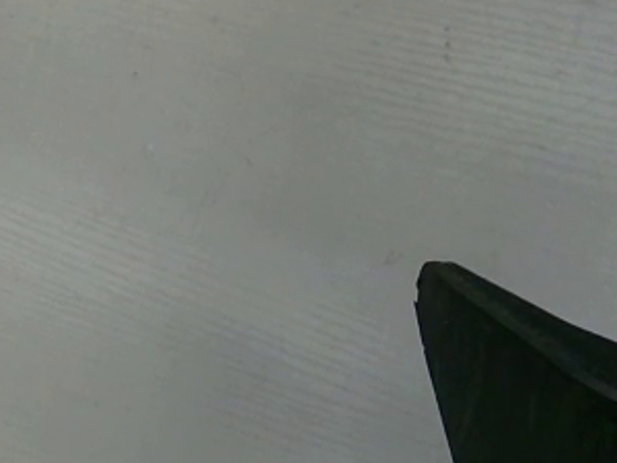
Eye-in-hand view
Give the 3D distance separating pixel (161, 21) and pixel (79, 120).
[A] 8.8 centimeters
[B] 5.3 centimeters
B
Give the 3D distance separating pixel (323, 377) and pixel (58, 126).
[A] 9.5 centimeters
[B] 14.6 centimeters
B
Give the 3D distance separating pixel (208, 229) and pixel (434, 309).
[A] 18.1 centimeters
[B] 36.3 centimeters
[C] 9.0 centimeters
A
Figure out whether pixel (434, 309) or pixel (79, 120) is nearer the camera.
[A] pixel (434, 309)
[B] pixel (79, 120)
A
